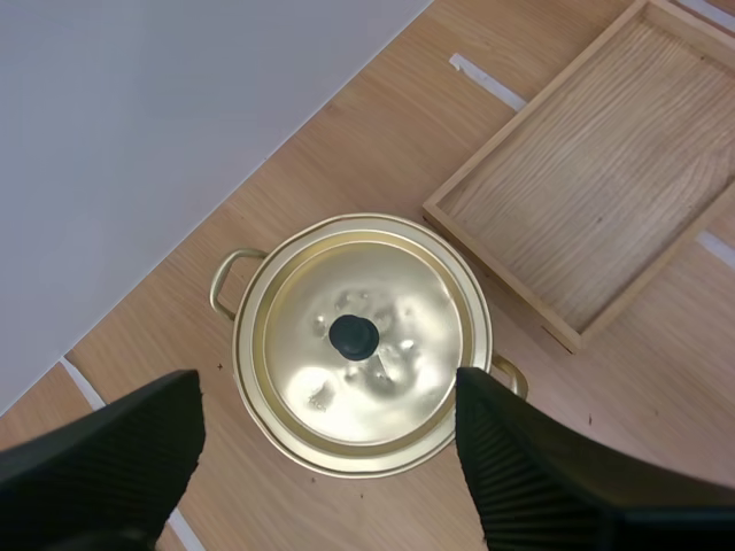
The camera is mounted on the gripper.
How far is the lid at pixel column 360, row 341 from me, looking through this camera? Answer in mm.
262
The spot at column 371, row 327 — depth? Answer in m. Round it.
0.27
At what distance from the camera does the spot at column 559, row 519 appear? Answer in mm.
63
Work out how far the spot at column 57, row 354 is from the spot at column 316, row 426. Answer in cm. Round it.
28
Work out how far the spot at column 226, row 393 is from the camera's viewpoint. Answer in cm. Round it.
37
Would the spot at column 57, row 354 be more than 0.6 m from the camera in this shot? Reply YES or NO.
NO
